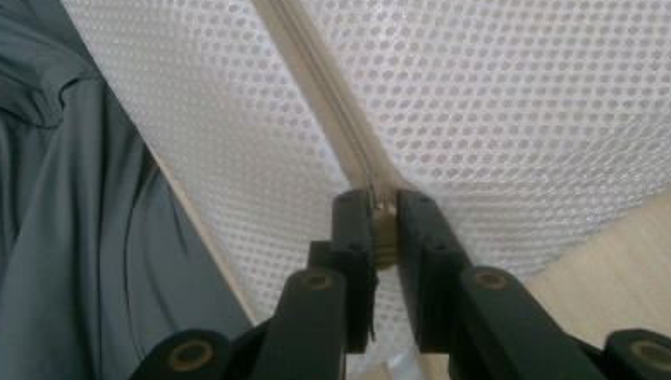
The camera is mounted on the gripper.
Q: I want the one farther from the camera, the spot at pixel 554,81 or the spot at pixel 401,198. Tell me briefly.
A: The spot at pixel 554,81, it's more distant.
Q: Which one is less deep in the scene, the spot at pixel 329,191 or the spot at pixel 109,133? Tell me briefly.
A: I'd say the spot at pixel 329,191.
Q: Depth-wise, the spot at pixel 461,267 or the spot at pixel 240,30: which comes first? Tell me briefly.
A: That would be the spot at pixel 461,267.
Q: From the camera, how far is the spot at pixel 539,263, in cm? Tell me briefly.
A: About 11.1 cm.
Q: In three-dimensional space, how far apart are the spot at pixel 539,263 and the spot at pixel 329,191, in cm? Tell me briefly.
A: About 6.8 cm apart.
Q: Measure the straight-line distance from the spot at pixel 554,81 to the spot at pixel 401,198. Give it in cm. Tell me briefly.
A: It comes to 6.9 cm.
